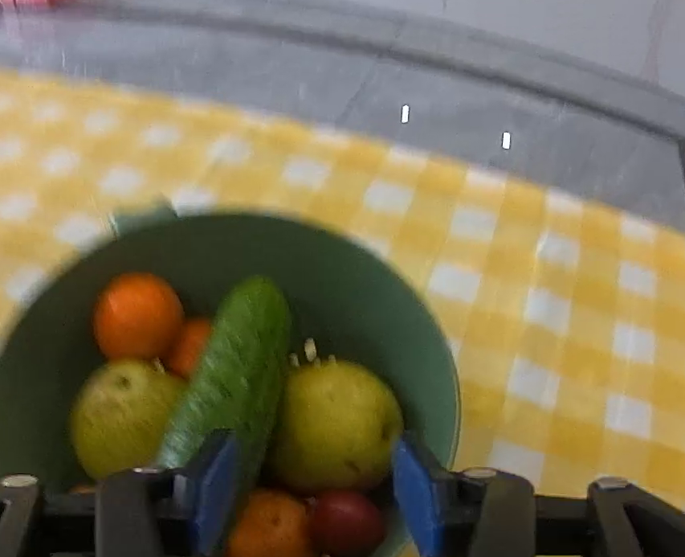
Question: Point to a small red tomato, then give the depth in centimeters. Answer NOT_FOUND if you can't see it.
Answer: (348, 522), 23 cm

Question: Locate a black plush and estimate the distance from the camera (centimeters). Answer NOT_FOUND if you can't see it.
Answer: NOT_FOUND

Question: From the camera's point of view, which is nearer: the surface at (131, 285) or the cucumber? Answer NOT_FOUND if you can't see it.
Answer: The nearer one is the cucumber.

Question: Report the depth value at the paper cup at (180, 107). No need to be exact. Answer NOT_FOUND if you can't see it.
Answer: NOT_FOUND

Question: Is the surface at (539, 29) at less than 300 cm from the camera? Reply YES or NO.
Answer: YES

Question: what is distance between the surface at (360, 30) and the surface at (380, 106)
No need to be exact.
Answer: Around 35 cm.

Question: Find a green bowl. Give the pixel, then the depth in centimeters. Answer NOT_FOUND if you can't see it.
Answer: (21, 353), 24 cm

